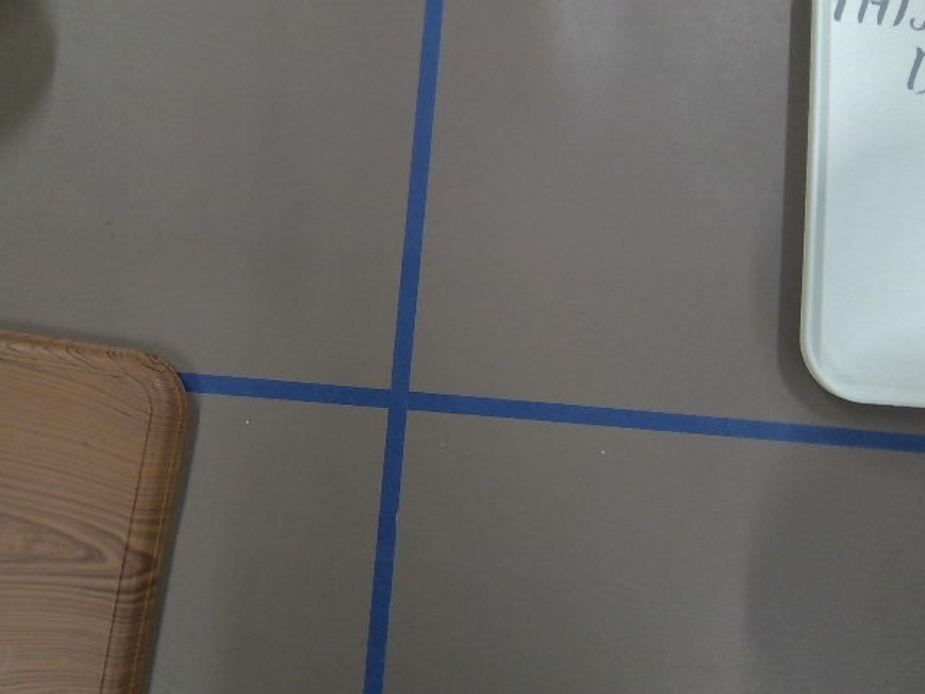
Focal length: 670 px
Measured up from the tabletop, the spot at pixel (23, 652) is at 1.7 cm.
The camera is 36.4 cm above the tabletop.
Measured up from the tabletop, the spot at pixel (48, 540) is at 1.6 cm.
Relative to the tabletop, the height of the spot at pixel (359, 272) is 0.0 cm.
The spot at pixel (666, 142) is 0.0 cm above the tabletop.
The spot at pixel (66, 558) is 1.6 cm above the tabletop.
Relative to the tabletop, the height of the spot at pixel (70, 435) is 1.5 cm.
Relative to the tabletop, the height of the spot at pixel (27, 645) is 1.7 cm.
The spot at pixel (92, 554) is 1.6 cm above the tabletop.
